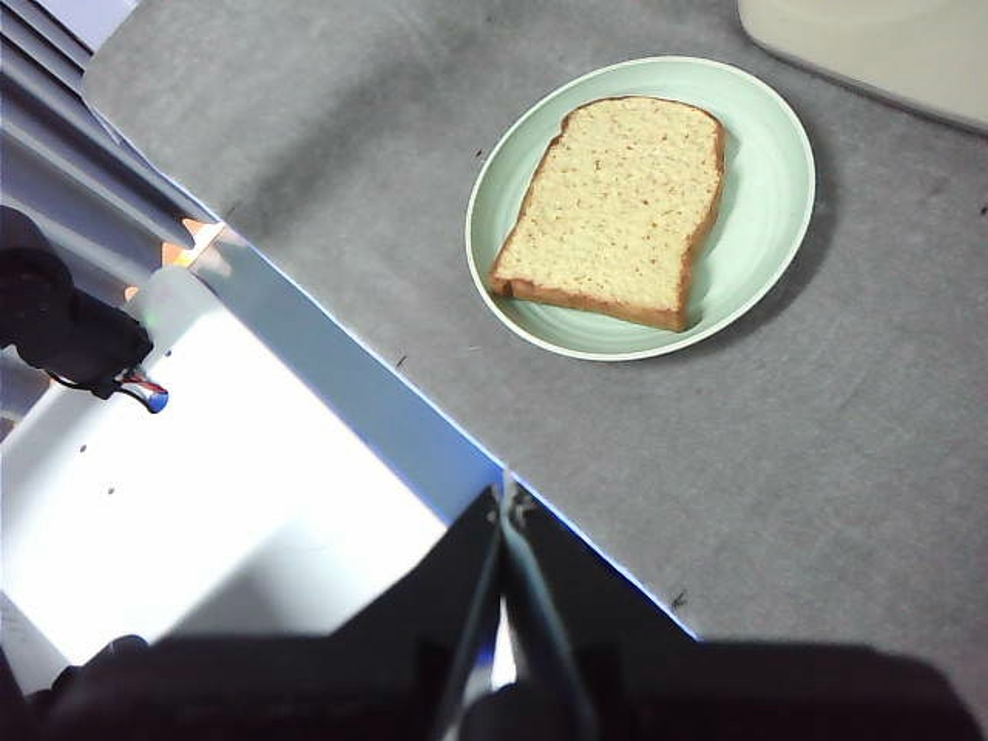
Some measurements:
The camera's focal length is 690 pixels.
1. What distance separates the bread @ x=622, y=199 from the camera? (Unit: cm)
40.2 cm.
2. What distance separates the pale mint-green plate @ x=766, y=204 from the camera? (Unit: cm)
39.0 cm.
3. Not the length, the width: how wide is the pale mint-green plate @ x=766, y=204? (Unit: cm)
19.9 cm.
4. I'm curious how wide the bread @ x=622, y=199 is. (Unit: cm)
11.2 cm.
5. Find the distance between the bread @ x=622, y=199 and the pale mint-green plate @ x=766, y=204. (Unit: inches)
3.1 in.
